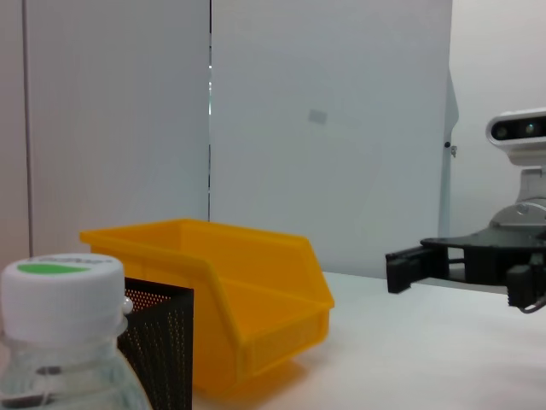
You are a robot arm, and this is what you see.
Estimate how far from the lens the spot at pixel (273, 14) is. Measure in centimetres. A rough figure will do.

The spot at pixel (273, 14) sits about 87 cm away.

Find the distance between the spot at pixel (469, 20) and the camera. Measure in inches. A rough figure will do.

I'd say 89 in.

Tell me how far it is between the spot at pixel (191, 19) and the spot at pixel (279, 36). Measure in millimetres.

My estimate is 146 mm.

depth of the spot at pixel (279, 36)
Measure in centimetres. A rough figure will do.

It's 87 cm away.

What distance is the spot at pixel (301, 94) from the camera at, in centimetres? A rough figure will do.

Roughly 87 cm from the viewpoint.

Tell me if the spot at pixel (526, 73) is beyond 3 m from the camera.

no

